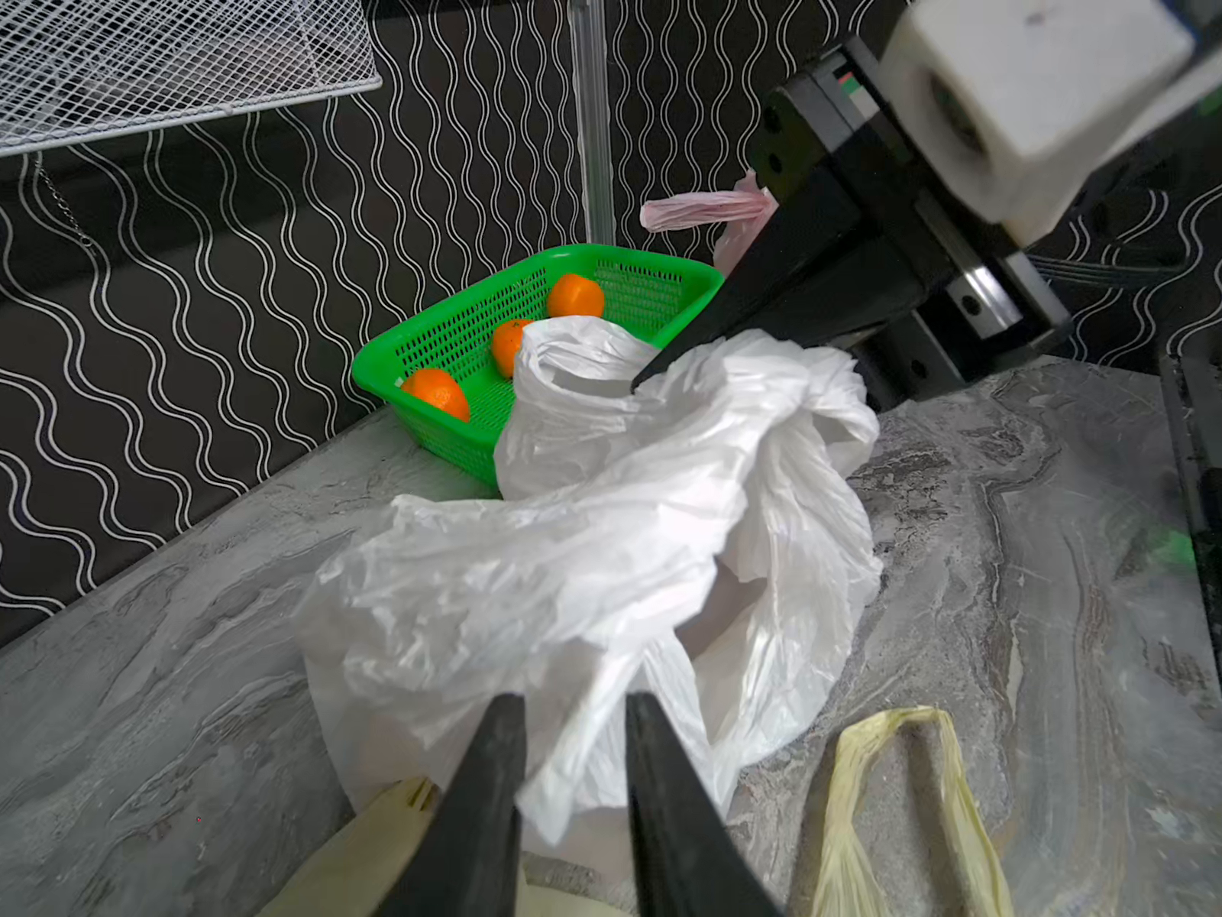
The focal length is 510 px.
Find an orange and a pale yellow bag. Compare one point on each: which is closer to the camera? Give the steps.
Orange: at (436, 383), depth ≈ 51.2 cm
Pale yellow bag: at (981, 873), depth ≈ 24.8 cm
Comparison: 24.8 < 51.2
Answer: pale yellow bag
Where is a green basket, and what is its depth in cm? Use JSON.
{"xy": [655, 288], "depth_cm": 65.3}
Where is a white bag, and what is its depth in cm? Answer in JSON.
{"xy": [533, 594], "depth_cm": 11.0}
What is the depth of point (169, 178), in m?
0.440
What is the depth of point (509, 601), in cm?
11.2
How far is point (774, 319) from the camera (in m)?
0.151
